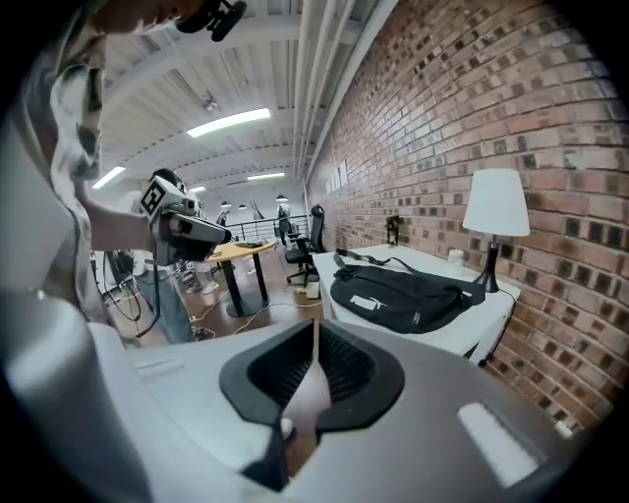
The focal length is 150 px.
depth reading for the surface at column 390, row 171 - 2.9 feet.
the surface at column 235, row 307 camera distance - 5.0 feet.
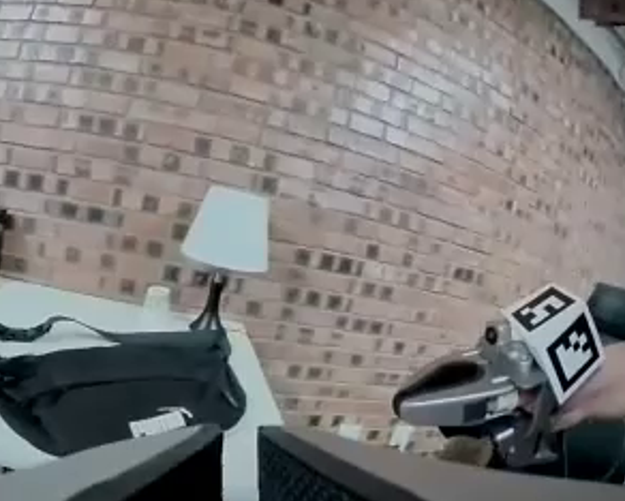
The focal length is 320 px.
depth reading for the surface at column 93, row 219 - 2.4 feet.
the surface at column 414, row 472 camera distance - 0.2 feet.
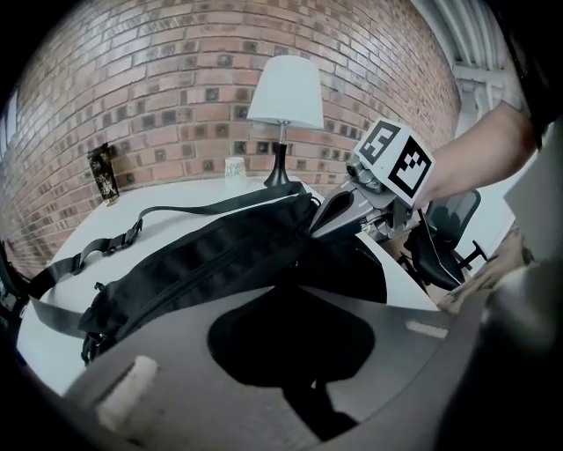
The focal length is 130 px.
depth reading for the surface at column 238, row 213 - 0.6 feet.
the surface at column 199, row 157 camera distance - 1.3 feet.
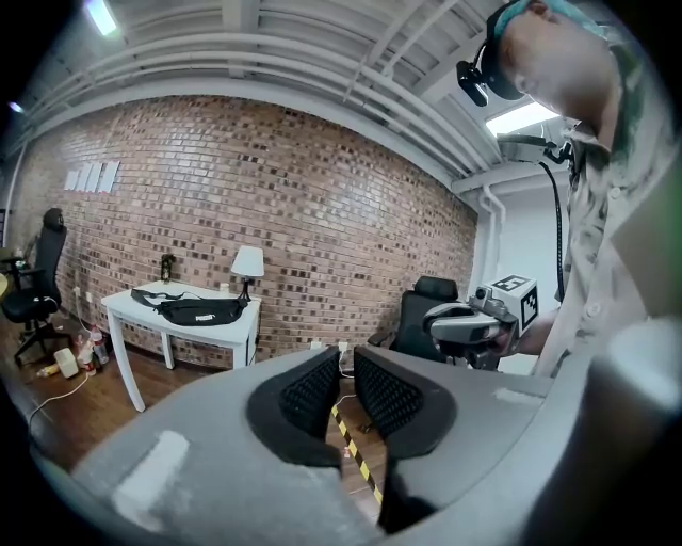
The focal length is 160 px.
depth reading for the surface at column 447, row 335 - 0.6 feet.
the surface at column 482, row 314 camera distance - 0.6 feet.
